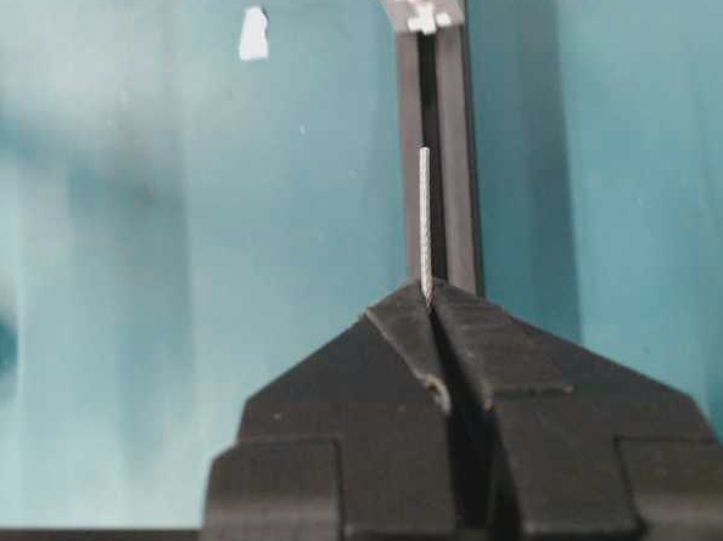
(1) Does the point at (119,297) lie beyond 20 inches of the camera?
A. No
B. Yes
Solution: A
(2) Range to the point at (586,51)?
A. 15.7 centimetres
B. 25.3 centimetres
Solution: B
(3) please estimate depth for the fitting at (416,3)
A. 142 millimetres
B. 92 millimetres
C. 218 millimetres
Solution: C
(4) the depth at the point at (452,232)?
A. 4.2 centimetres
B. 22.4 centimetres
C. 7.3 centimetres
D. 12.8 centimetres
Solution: B
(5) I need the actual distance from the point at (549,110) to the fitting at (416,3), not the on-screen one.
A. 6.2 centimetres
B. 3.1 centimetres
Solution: A
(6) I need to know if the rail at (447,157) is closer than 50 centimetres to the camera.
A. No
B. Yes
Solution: B
